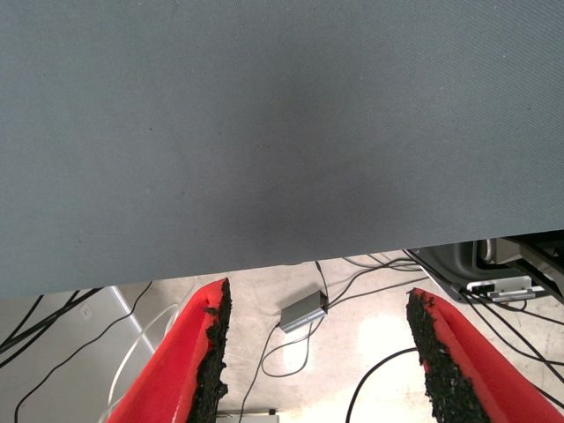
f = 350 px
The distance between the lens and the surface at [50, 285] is 25.7 cm.
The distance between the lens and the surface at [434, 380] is 7.9 cm.
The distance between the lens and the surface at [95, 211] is 22.2 cm.
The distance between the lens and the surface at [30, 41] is 17.3 cm.
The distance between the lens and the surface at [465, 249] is 92.5 cm.
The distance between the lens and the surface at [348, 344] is 170.4 cm.
